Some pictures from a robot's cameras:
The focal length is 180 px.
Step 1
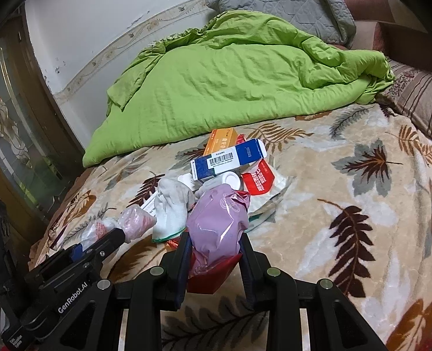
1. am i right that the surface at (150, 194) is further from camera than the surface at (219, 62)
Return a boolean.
false
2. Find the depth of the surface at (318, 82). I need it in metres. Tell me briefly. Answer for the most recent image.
It's roughly 0.436m from the lens.
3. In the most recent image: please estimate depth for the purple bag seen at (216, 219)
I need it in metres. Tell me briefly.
That's 0.113m.
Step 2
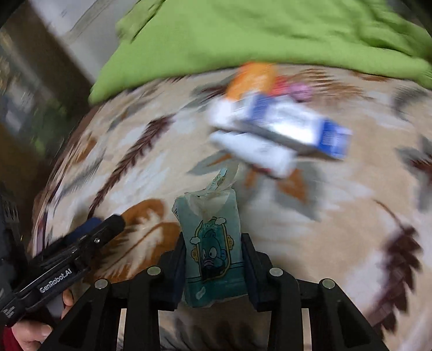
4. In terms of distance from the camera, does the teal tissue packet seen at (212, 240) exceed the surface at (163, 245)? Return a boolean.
false
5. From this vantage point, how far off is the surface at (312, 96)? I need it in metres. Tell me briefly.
The surface at (312, 96) sits about 0.221m away.
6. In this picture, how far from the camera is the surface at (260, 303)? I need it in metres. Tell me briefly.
The camera is 0.059m from the surface at (260, 303).
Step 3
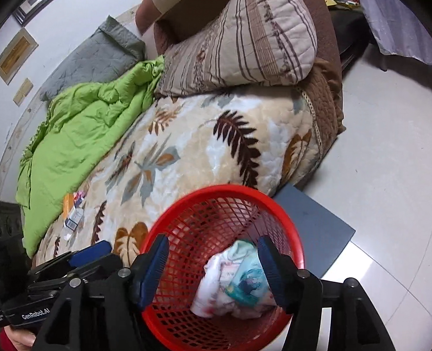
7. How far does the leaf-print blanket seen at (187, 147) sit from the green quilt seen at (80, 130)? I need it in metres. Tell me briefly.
That's roughly 0.701m.
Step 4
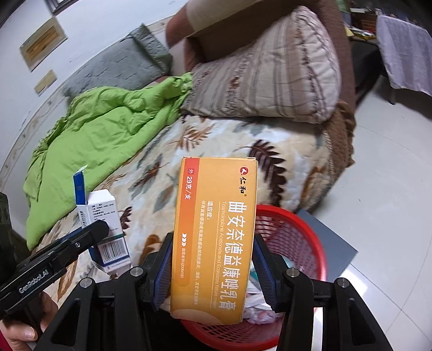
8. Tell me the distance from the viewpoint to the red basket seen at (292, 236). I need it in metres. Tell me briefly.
The depth is 0.240m.
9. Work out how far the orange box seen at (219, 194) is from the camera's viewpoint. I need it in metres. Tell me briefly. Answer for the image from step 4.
I'd say 0.099m.
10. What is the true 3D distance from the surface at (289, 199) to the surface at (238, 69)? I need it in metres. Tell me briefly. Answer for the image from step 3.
It comes to 0.284m.
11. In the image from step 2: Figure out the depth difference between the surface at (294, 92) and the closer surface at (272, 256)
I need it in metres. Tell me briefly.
Estimated 0.090m.
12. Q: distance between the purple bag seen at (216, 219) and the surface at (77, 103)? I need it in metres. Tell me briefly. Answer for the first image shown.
About 1.324m, straight-line.
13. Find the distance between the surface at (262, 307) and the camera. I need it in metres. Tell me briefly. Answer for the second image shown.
It's about 0.059m away.
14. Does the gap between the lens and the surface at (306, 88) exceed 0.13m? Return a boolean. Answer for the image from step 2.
true
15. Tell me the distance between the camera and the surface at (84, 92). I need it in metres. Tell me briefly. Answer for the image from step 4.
Estimated at 0.709m.
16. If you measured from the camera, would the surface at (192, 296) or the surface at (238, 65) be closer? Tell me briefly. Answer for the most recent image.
The surface at (192, 296) is nearer.
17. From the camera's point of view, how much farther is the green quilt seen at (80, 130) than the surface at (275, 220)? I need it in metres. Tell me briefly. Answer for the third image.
It's 0.471m farther away.
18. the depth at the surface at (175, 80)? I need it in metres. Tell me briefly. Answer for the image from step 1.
It's about 0.551m away.
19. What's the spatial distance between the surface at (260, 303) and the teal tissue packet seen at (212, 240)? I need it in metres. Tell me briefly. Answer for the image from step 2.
It's about 0.046m.
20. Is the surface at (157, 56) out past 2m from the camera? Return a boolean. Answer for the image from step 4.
false
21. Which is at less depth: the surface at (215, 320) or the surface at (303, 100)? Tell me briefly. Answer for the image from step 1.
Closer: the surface at (215, 320)
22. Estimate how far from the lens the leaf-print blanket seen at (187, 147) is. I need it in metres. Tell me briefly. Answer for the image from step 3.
Roughly 0.322m.
